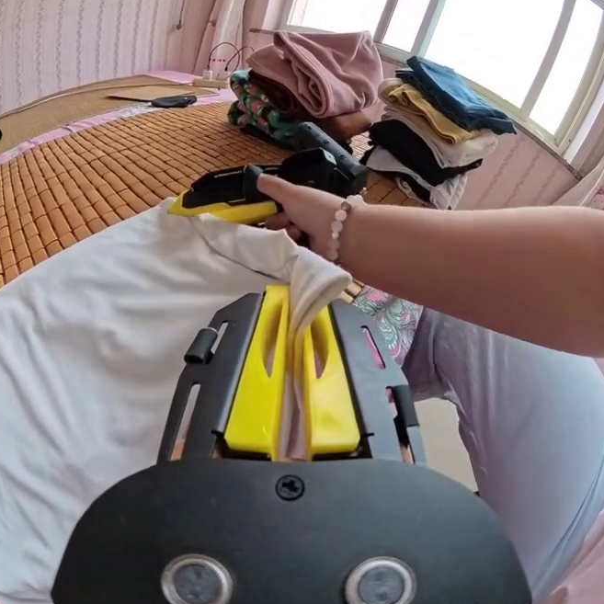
Prompt: Guess how far the point at (252, 114) is from the lens. Measure in inches. A rough figure will do. Number only.
Response: 23

Prompt: What is the depth separation between the point at (484, 340) and the point at (239, 91), the farther of the two in inches? A rough figure will do. Number only.
Response: 12

Prompt: Between the point at (336, 481) and the point at (484, 340), what's the distance in inches? A rough figure will do. Number only.
Response: 12

Prompt: Please identify which of the point at (147, 134) and the point at (336, 481) is nearest the camera.
Response: point at (336, 481)

Prompt: Estimate the camera's range to the point at (393, 154). Measure in inches. A rough figure will do. Number only.
Response: 24

Prompt: How far away from the viewer does the point at (188, 118) sit in inches? A rough figure will do. Number only.
Response: 25

